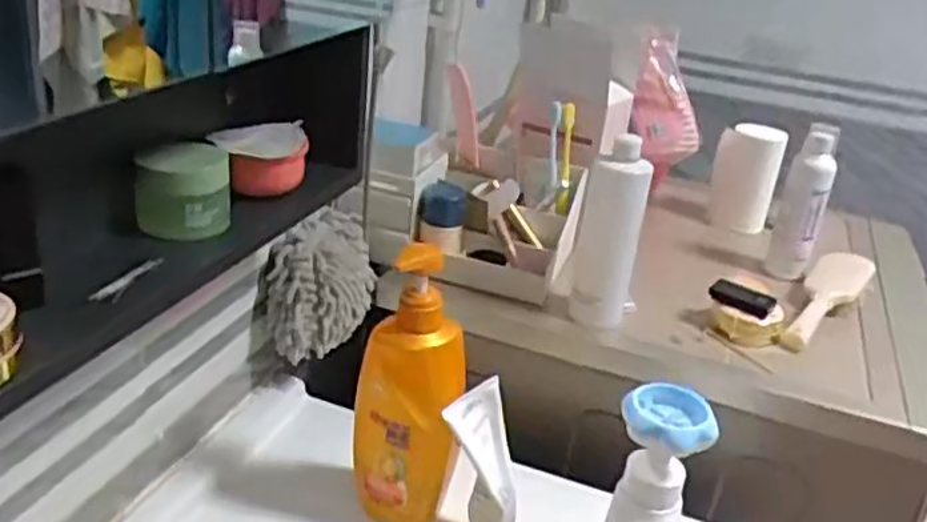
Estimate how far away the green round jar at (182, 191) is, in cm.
59.0
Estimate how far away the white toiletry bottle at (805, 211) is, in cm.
100.7
